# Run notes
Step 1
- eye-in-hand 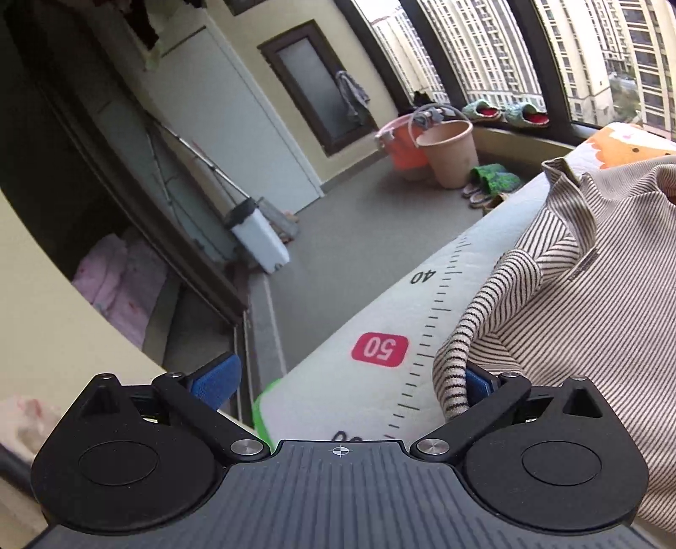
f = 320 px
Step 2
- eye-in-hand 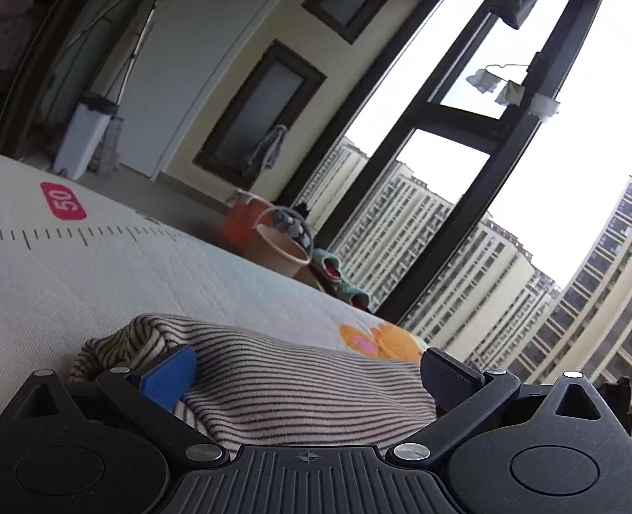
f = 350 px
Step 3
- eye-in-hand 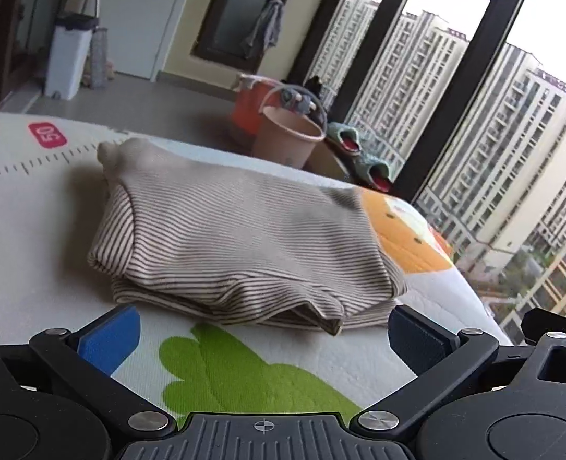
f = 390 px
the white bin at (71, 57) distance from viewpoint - 5 feet.
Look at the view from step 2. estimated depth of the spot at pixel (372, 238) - 5 feet.
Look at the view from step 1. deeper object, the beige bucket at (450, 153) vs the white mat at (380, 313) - The beige bucket.
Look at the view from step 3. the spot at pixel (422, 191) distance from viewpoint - 4 feet.
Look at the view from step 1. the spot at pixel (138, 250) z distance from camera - 6 feet.
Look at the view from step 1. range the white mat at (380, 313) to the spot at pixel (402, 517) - 1 foot.
